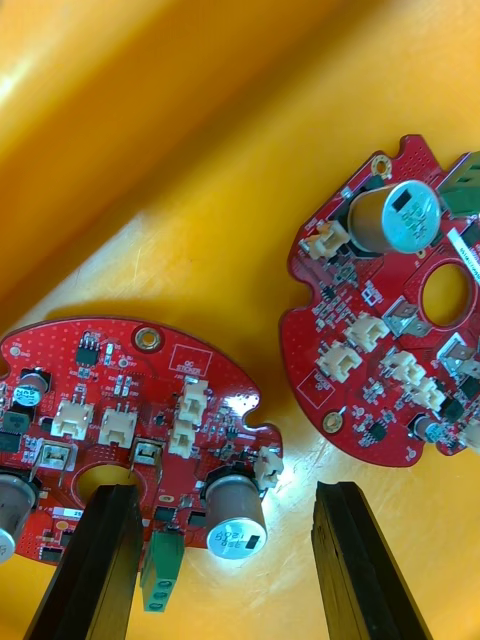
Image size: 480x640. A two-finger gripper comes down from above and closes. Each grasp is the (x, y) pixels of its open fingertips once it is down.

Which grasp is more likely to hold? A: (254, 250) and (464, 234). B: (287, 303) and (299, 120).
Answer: A

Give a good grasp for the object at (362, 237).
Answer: [[361, 296], [367, 137]]

